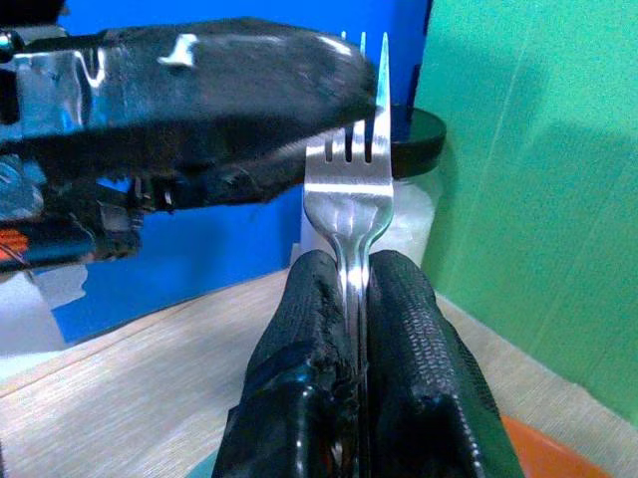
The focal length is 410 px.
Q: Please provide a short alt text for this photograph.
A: Black robotic grippers hold a metal fork upright in front of blue and green panels.
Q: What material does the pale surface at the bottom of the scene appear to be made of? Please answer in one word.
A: Wood
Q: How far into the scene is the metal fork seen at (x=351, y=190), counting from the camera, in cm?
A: 11.6 centimetres.
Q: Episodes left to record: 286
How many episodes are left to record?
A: 286 episodes
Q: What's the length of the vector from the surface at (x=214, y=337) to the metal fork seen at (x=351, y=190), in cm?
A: My estimate is 24.4 centimetres.
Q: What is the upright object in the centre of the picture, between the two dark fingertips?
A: A metal fork
